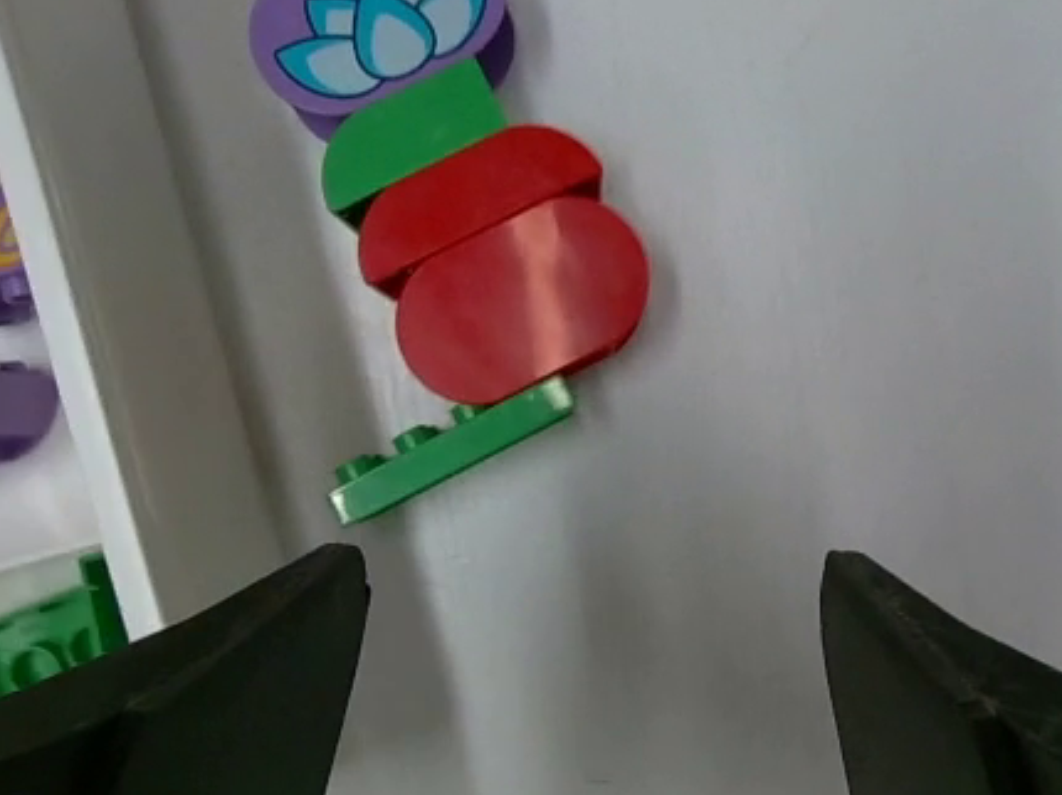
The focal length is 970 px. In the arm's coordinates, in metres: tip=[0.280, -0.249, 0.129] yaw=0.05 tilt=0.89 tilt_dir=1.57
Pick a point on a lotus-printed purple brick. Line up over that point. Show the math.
Lotus-printed purple brick: at (384, 16)
Where the gripper would land: (584, 525)
Error right in the image ≈ -0.048 m
Error up in the image ≈ 0.124 m
Image right, in the arm's axes = (cos(yaw), sin(yaw)) = (cos(0.05), sin(0.05)) = (0.999, 0.050)
Image up, in the arm's axes = (-sin(yaw), cos(yaw)) = (-0.050, 0.999)
Move = error right * image right + error up * image up = -0.048 * (0.999, 0.050) + 0.124 * (-0.050, 0.999) = (-0.054, 0.121) m
Goal = tip + move = (0.280, -0.249) + (-0.054, 0.121) = (0.226, -0.128) m
Length of the move = sqrt((-0.054)^2 + 0.121^2) = 0.133 m
Lined up before moving (within 0.02 m)? 0.133 >= 0.02, so no
